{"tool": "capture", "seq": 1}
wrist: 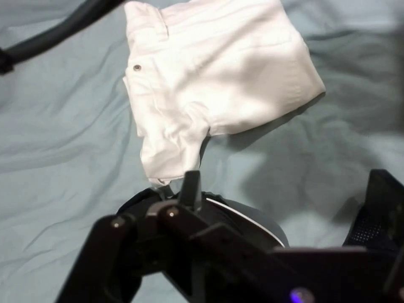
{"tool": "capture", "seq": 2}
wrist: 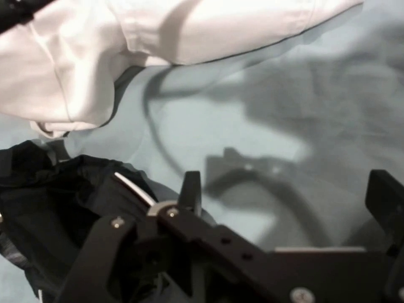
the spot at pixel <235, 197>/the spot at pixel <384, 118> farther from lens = spot at pixel <235, 197>
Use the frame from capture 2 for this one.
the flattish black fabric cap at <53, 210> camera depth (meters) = 0.239
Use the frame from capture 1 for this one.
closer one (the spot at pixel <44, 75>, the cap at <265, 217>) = cap at <265, 217>
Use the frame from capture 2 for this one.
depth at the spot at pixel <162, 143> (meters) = 0.252
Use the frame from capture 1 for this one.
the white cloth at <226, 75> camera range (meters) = 0.387
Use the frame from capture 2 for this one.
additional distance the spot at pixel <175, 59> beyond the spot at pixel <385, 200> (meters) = 0.093
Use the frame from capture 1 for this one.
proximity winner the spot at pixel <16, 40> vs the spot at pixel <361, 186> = spot at pixel <361, 186>
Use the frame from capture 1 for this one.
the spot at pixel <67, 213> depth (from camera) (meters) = 0.533
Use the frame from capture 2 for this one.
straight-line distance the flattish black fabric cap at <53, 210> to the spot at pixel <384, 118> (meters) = 0.242
